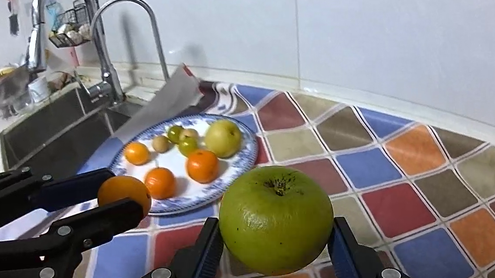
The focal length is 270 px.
### Please say whether the blue-and-white plate located at (192, 194) appears left or right of the green apple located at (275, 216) in the photo.
Left.

### Suppose the orange located at (202, 162) doesn't move. Would the green apple have to travel farther from the camera or closer to the camera to reach it?
Farther.

### The blue-and-white plate located at (192, 194) stays put while the green apple is moved to it. Is that move closer to the camera or farther from the camera?
Farther.

### Would the gripper, opening to 3 centimetres, be wide enough for the green apple?
No.

### Is the orange located at (202, 162) more than 1.8 centimetres wide from edge to edge?
Yes.

### Hey, in this wrist-cam shot, is the green apple down or up from the orange located at (202, 162)?
Down.

